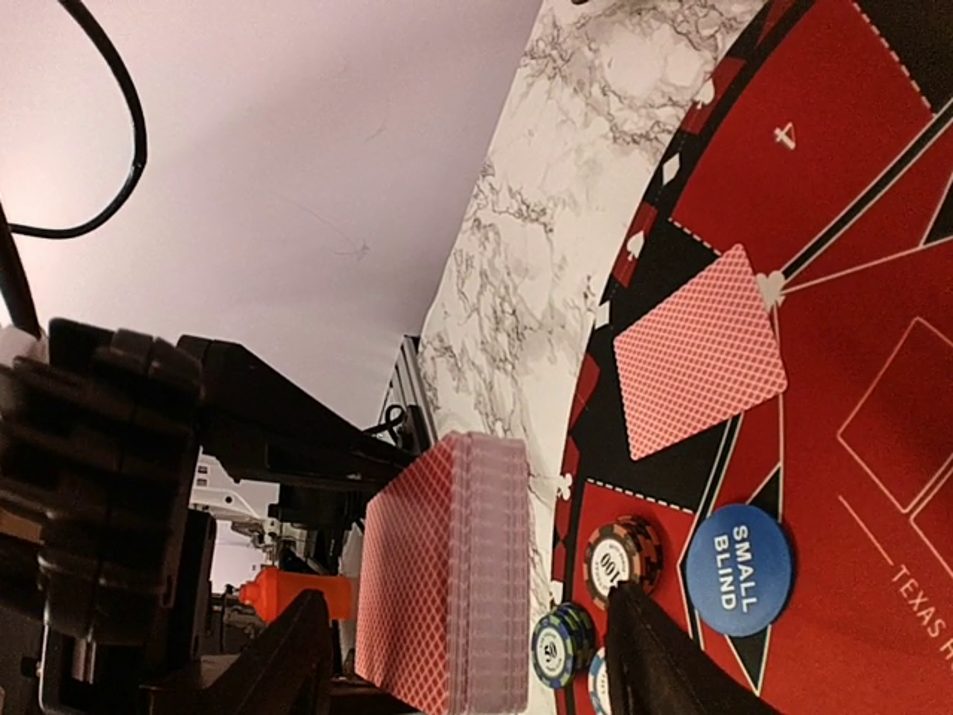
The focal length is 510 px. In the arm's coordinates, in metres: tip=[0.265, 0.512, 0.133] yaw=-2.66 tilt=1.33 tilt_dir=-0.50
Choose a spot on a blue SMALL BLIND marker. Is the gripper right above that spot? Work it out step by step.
Blue SMALL BLIND marker: pixel (739, 565)
Spot straight below the gripper: (470, 613)
Error right in the image ≈ -0.020 m (measured parallel to the ground, though from here the point appears right of the landing spot)
Error up in the image ≈ 0.007 m
Image right, in the arm's axes = (cos(yaw), sin(yaw)) = (cos(-2.66), sin(-2.66)) = (-0.886, -0.463)
Image up, in the arm's axes = (-sin(yaw), cos(yaw)) = (0.463, -0.886)
Move = error right × image right + error up × image up = -0.020 × (-0.886, -0.463) + 0.007 × (0.463, -0.886) = (0.021, 0.003) m
Target = tip + move = (0.265, 0.512) + (0.021, 0.003) = (0.286, 0.515) m
Distance to move = √(0.021² + 0.003²) = 0.021 m
Lined up (within 0.02 m)? 0.021 ≥ 0.02, so no
